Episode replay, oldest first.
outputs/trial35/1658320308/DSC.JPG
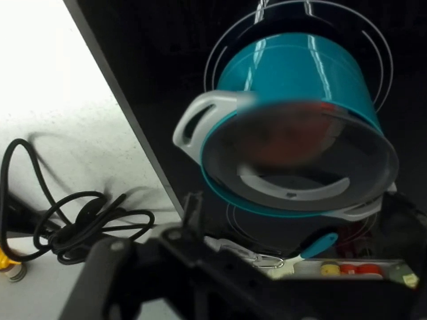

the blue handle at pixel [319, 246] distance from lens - 417 mm
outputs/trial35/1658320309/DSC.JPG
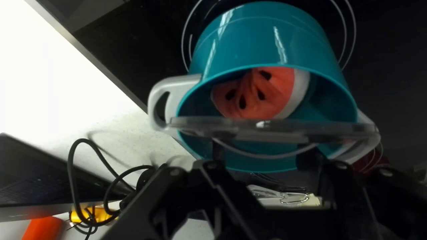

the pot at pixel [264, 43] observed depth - 125 mm
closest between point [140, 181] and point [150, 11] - point [150, 11]
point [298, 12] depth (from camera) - 155 mm
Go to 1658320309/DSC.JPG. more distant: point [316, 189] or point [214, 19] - point [214, 19]
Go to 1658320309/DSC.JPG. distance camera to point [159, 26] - 195 mm
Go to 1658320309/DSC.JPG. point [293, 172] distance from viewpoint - 377 mm
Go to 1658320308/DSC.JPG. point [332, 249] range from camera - 449 mm
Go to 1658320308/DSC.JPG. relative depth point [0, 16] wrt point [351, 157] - 65 mm
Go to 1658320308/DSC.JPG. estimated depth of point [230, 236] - 455 mm
